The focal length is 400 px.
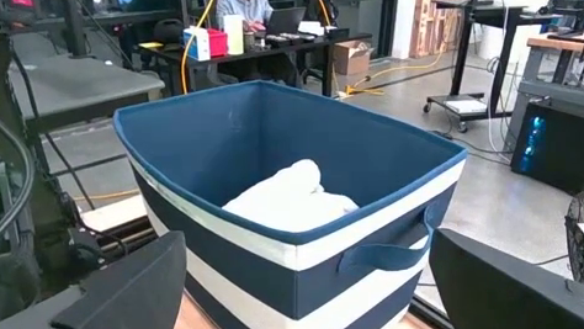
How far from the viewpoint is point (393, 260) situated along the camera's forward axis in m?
0.362

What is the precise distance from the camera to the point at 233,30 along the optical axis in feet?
7.611

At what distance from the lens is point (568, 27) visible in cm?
286.0

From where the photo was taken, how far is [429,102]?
3.700 metres

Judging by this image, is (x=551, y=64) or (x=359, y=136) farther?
(x=551, y=64)

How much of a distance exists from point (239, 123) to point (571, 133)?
247.7cm

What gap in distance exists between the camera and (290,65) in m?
2.877

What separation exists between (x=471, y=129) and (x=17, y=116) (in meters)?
3.407

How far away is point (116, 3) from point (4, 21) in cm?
338.8

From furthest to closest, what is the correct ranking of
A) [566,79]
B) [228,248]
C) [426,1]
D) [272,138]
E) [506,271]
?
1. [426,1]
2. [566,79]
3. [272,138]
4. [228,248]
5. [506,271]

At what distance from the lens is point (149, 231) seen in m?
0.721

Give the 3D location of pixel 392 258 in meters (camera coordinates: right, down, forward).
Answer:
(0.090, 0.085, 0.361)

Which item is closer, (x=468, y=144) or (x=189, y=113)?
(x=189, y=113)

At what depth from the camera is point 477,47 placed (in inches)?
184.27

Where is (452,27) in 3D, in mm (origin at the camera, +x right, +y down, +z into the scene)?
(2206, -1879, 5613)

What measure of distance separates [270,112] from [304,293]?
1.365 feet

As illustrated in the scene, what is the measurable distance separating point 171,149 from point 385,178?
0.322 metres

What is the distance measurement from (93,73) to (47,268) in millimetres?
789

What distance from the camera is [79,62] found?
1.326 m

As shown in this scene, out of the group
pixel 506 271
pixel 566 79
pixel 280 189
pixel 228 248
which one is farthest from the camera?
pixel 566 79

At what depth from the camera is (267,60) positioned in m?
2.799

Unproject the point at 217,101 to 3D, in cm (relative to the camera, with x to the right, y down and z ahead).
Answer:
(-12.2, -10.2, 65.0)

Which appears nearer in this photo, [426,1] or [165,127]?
[165,127]
